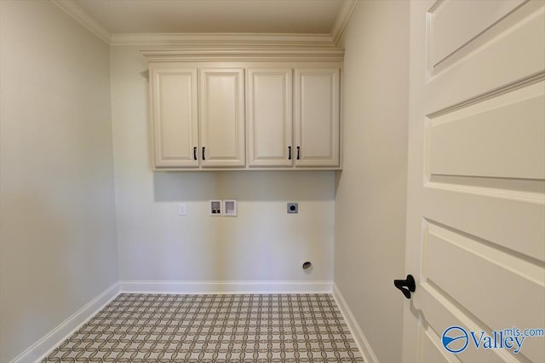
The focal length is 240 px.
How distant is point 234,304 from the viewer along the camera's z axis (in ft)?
7.54

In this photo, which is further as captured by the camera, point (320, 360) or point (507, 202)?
point (320, 360)

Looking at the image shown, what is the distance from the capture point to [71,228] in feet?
6.33

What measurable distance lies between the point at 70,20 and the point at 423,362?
3.12 meters

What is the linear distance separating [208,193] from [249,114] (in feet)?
3.07

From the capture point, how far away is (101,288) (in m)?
2.27

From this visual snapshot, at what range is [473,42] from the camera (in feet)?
1.90

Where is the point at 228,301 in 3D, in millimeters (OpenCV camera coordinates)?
(-438, 1194, 2359)

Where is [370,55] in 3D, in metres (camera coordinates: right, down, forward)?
(0.64, -0.82, 1.54)

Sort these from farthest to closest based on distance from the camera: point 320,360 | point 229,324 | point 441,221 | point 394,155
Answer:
point 229,324 → point 320,360 → point 394,155 → point 441,221

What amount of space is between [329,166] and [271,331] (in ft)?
4.87

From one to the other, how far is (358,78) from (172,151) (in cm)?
169

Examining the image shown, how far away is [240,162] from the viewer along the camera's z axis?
217cm

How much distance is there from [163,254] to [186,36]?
2.24 meters

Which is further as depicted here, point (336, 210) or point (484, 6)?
point (336, 210)

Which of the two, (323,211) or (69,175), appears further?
(323,211)

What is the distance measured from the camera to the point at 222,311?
2.19 meters

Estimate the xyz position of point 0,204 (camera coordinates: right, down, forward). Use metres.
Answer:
(-1.64, 0.14, 1.43)

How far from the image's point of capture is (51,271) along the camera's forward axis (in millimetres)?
1752

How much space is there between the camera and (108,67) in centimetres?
237

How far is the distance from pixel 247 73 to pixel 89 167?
1.65 m

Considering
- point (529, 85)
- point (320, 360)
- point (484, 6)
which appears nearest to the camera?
point (529, 85)

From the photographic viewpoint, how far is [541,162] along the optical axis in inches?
17.3
